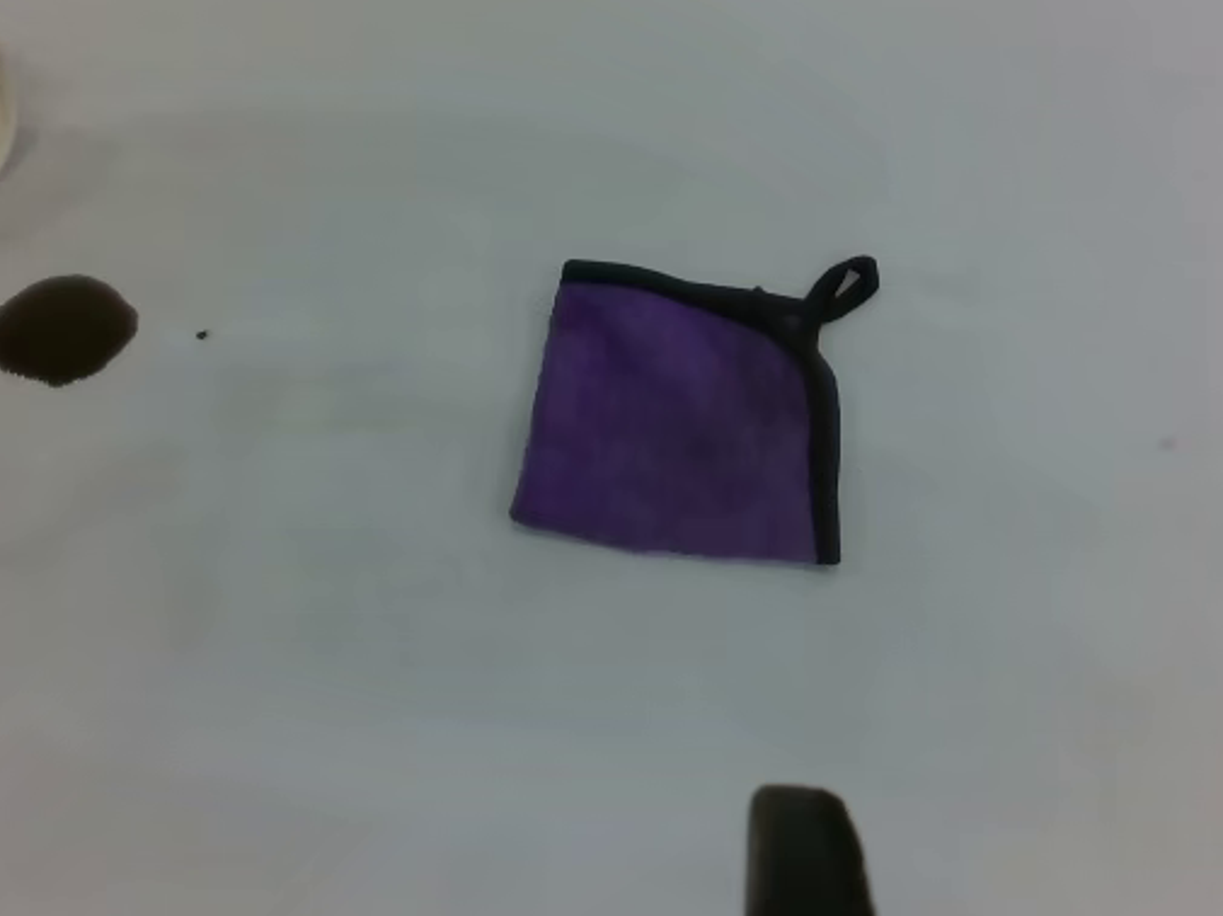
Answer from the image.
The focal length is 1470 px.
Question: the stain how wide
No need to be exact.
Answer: 50 millimeters.

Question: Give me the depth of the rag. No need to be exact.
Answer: 550 millimeters.

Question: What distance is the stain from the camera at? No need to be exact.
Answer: 573 millimeters.

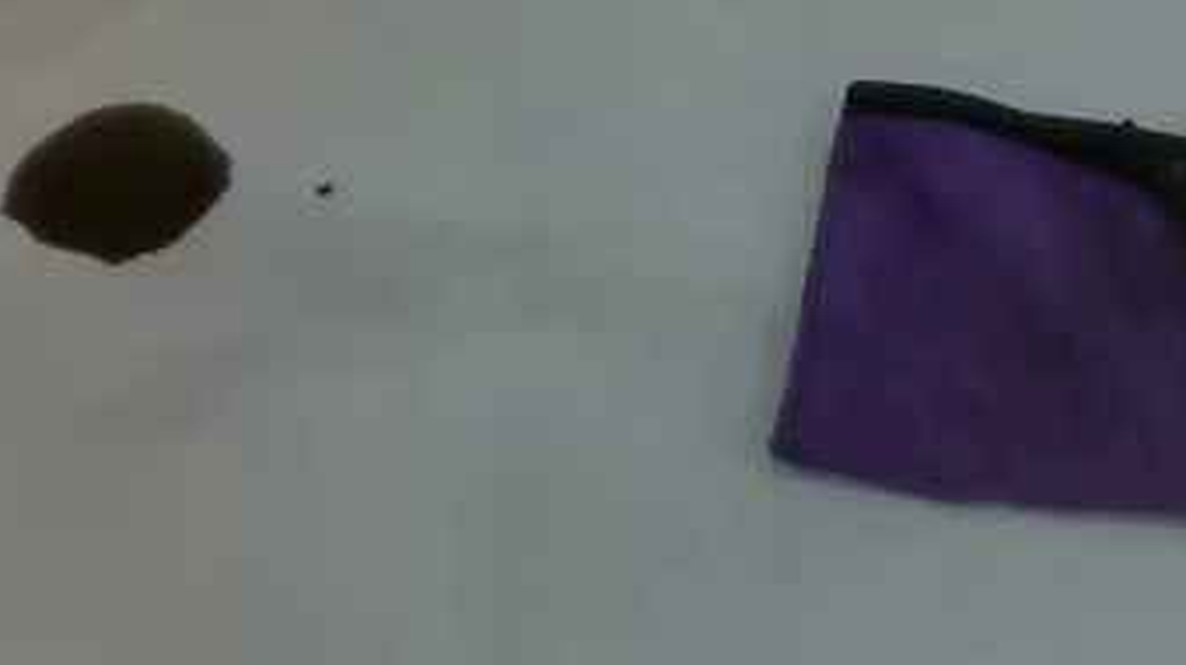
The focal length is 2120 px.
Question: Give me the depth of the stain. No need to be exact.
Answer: 572 millimeters.

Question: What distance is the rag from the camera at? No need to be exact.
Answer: 550 millimeters.

